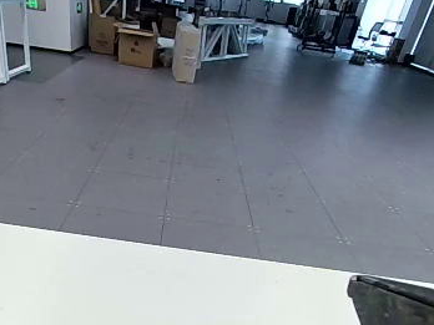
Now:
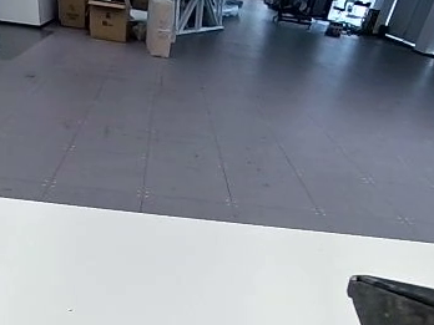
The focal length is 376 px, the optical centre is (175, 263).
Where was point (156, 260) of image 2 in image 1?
[186, 299]
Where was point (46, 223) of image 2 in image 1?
[77, 256]
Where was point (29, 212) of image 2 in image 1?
[60, 244]
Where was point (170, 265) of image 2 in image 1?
[200, 305]
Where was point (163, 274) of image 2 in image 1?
[194, 315]
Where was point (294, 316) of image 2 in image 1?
out of view
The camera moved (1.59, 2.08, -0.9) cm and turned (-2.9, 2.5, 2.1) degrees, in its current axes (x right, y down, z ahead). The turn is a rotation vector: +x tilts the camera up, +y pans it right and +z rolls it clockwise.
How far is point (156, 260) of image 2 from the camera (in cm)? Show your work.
Same point in image 1: (186, 299)
Lens distortion: small
Corrected for the turn = (186, 299) rotated by (2.9, -2.5, -2.1) degrees = (171, 280)
Shift in y = 280 - 260 = 20 px
Pixels from centre = 280 - 263 = 17 px
Depth = (focal length * move down - pixels from centre * move ahead) / shift = (376 * 2.08 - 17 * (-0.9)) / 20 = (782.08 - (-15.3)) / 20 = 797.38 / 20 = 39.9 cm
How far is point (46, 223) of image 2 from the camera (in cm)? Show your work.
Same point in image 1: (77, 256)
Lens distortion: small
Corrected for the turn = (77, 256) rotated by (2.9, -2.5, -2.1) degrees = (59, 241)
Shift in y = 241 - 223 = 18 px
Pixels from centre = 241 - 263 = -22 px
Depth = (focal length * move down - pixels from centre * move ahead) / shift = (376 * 2.08 - (-22) * (-0.9)) / 18 = (782.08 - 19.8) / 18 = 762.28 / 18 = 42.3 cm
